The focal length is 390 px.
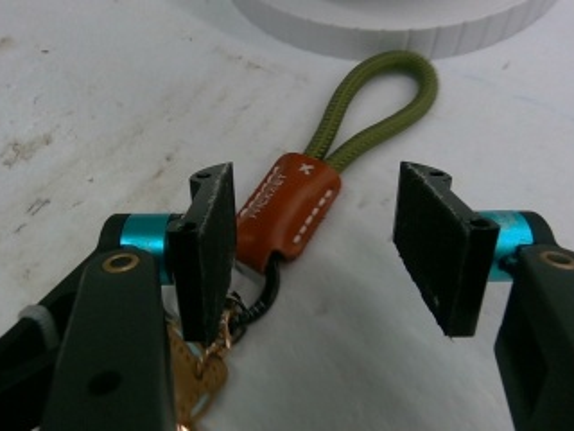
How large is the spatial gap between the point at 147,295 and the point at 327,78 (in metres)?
0.12

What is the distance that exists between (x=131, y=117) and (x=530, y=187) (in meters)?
0.15

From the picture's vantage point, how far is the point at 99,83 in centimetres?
17.0

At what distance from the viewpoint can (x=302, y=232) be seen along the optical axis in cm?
11.7

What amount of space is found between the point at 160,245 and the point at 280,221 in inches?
1.78

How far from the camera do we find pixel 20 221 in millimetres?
140

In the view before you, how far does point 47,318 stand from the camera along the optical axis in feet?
0.22

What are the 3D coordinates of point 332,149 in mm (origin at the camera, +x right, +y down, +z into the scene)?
(16, -24, 141)

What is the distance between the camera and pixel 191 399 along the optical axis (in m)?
0.10

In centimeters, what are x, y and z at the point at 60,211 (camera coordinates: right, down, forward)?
(-8.2, -0.2, 14.1)

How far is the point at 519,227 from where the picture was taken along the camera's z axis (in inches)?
3.10

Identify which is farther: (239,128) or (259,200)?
(239,128)

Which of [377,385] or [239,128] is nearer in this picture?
[377,385]

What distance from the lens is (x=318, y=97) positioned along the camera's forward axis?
153 mm

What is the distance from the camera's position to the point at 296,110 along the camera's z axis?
0.15m

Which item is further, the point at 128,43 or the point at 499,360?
the point at 128,43

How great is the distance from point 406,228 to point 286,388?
54mm
